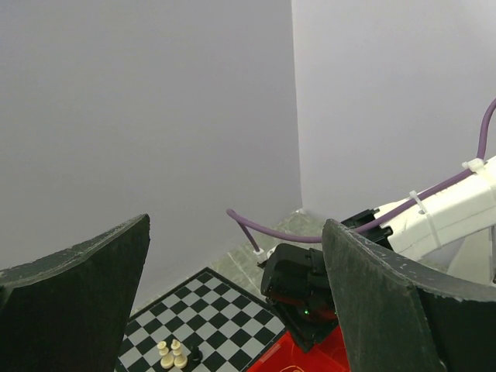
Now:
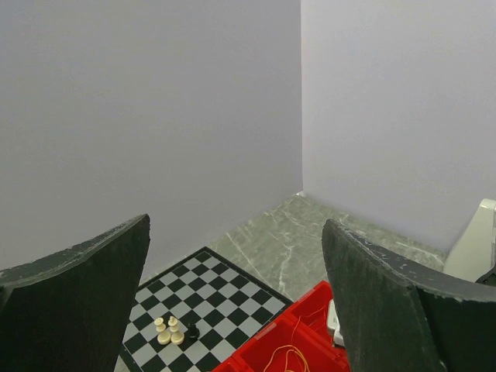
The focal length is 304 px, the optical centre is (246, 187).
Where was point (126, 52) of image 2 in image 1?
[126, 82]
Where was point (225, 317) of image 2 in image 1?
[228, 338]
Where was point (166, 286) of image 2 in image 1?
[168, 308]
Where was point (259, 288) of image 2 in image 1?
[261, 308]
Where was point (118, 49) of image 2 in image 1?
[119, 80]
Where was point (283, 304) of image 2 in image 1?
[285, 324]
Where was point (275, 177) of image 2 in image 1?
[274, 195]
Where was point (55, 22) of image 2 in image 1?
[59, 58]
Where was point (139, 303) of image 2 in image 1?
[141, 326]
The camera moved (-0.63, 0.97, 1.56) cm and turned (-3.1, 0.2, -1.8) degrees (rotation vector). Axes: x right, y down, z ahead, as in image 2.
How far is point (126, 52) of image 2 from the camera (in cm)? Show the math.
Match in image 1: (126, 82)
Lens distortion: small
Corrected for the turn = (126, 82) rotated by (3.1, -0.2, 1.8) degrees = (126, 59)
Disparity in y = 59 − 52 = 7 px, too small to triangulate
Depth ≈ 60.8 cm
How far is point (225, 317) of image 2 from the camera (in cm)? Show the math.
Match in image 1: (228, 338)
Lens distortion: small
Corrected for the turn = (228, 338) rotated by (3.1, -0.2, 1.8) degrees = (223, 317)
Disparity in x = 223 − 225 = -2 px, too small to triangulate
Depth ≈ 62.8 cm
